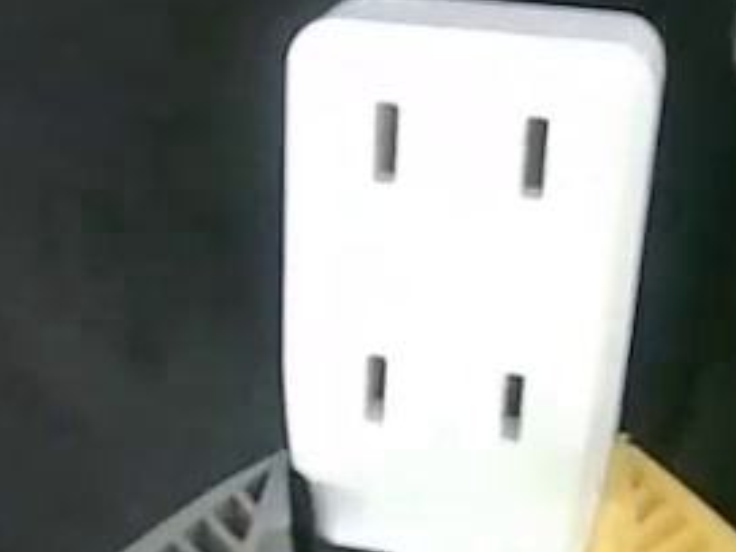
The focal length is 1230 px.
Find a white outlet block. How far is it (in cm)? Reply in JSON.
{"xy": [472, 136], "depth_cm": 10.4}
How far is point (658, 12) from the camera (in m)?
0.122
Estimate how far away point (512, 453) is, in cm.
11.5
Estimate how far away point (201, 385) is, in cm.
13.9
